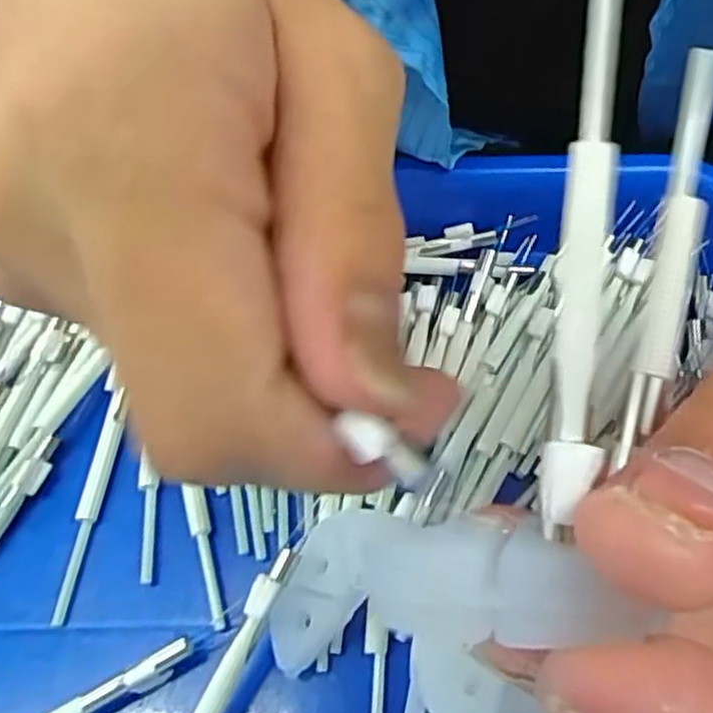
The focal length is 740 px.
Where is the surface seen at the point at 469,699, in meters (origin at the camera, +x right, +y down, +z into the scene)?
(0.023, 0.064, 0.148)

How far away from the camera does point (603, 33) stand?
0.259 feet

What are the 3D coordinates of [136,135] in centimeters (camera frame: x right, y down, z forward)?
(-2.7, -2.9, 9.6)

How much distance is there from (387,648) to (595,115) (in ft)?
0.44

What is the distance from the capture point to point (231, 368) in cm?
9.7

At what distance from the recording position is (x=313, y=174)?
11.0 centimetres

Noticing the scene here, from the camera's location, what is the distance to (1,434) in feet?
0.69

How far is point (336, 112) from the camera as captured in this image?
0.11 m

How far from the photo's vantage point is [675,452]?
0.08 meters

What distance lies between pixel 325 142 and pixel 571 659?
0.255 feet

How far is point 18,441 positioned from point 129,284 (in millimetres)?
132

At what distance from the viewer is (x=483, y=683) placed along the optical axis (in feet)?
0.48

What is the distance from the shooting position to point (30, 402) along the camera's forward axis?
0.704 ft

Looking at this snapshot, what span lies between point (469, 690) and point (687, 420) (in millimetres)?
91

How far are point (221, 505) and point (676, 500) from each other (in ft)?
0.47

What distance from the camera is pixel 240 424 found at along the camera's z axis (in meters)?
0.10

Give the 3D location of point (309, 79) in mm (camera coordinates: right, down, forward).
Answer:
(-7, -44, 114)

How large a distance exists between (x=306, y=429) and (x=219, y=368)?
0.01 meters
